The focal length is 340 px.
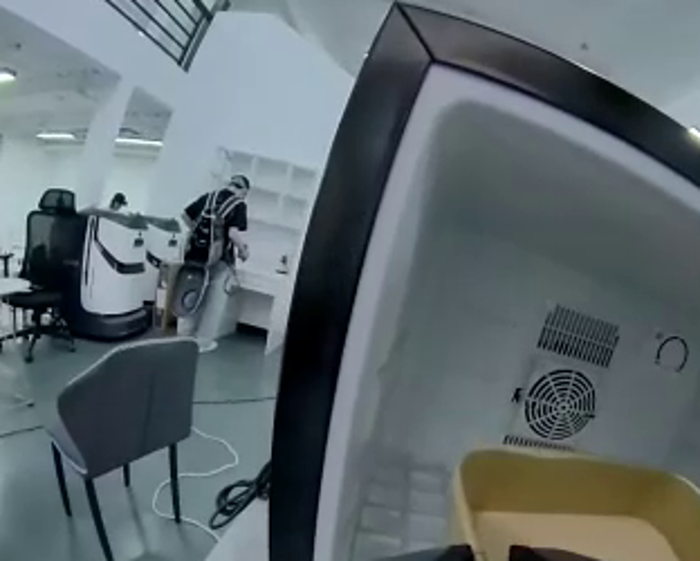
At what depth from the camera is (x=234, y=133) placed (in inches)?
153.82

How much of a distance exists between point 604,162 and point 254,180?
4021mm

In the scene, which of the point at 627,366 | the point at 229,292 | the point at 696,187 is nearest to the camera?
the point at 696,187

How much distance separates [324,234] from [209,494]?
1.740 m

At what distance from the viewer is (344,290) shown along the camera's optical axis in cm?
11.6

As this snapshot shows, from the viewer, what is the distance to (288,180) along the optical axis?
375.8 centimetres

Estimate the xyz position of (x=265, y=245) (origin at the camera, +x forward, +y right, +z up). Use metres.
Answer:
(3.811, -0.867, 0.366)

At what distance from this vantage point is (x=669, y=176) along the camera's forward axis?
9.2 centimetres

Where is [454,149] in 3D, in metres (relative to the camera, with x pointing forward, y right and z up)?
(0.132, 0.037, 0.053)

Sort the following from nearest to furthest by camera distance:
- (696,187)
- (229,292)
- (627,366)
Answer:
(696,187) → (627,366) → (229,292)

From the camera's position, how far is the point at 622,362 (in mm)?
267

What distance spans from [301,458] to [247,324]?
4038 millimetres

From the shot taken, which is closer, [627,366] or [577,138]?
[577,138]

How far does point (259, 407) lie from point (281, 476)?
245.1 centimetres

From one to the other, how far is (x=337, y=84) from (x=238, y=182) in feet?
4.637

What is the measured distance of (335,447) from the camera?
11.9 centimetres

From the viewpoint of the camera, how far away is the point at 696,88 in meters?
2.622

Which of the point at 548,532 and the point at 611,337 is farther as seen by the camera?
the point at 611,337

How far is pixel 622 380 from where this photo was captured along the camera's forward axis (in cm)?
26.6

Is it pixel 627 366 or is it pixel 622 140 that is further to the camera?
pixel 627 366

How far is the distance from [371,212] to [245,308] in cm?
400.7

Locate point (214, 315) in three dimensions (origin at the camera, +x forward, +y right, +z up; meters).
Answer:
(3.641, -1.380, -0.304)

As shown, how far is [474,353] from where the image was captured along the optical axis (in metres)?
0.303
